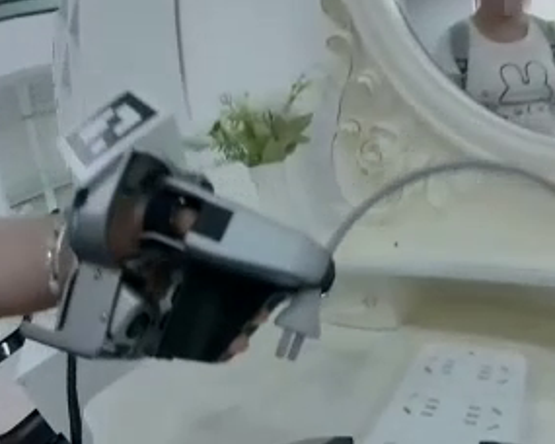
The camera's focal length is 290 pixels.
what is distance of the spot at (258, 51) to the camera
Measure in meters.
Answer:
I'd estimate 0.554 m.
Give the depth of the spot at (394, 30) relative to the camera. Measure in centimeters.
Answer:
Maybe 31.6 cm.
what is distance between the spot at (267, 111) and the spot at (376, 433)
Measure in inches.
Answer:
The distance is about 17.1 in.
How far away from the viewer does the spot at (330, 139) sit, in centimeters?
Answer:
Close to 44.0 cm.
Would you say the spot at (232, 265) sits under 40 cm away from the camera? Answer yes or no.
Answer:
Yes
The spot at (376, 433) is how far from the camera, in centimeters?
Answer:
Looks like 14.5 cm.
